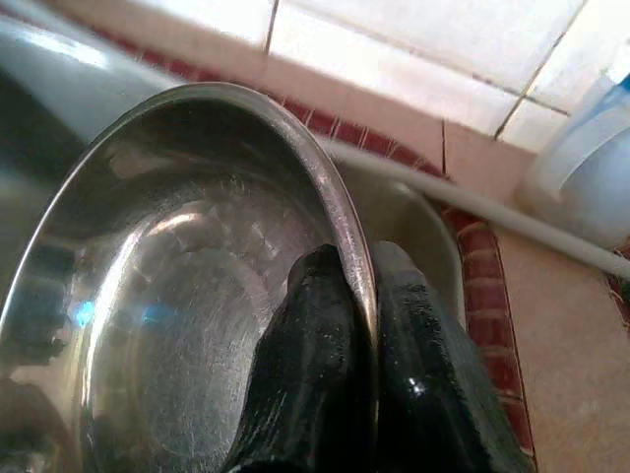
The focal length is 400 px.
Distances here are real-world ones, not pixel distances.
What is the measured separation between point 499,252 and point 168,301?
0.560 feet

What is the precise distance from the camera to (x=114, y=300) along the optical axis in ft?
0.57

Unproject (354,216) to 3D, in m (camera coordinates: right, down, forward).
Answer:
(0.008, -0.003, 0.077)

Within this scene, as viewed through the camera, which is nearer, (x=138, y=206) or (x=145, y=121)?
(x=145, y=121)

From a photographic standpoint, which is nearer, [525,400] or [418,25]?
[525,400]

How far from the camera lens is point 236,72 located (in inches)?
11.00

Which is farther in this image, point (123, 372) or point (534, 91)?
point (534, 91)

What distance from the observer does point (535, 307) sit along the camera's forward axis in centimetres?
19.3

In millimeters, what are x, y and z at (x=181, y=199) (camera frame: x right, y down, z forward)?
(-52, -12, 159)

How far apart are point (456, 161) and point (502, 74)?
7.8 cm

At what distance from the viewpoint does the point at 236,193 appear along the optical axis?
0.14m

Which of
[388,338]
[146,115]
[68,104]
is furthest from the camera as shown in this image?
[68,104]

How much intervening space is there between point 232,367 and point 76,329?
92 mm

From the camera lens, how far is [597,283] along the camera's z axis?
8.69 inches

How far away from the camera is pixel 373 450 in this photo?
62 mm

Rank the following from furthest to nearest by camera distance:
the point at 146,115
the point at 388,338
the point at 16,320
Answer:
the point at 16,320 > the point at 146,115 > the point at 388,338

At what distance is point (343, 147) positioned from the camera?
0.24m

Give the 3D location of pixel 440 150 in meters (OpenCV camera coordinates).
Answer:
(0.090, -0.056, 0.279)

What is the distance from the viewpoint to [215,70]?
0.27m

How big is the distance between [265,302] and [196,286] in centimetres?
3.6

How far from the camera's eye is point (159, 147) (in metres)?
0.15

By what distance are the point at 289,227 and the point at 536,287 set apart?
151 millimetres

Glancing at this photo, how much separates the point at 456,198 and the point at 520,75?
12.7 cm
